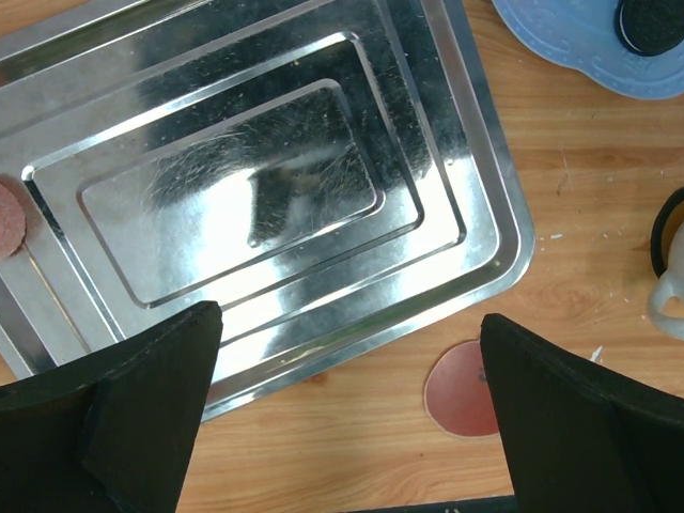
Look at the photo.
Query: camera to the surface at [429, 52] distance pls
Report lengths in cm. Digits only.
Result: 28.9
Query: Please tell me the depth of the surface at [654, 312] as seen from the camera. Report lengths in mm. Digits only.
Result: 291
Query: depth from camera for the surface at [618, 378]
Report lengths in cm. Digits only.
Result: 8.9
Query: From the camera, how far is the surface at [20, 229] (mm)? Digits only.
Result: 280
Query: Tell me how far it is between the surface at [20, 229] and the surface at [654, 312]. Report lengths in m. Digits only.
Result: 0.400
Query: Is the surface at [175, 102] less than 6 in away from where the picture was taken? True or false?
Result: False
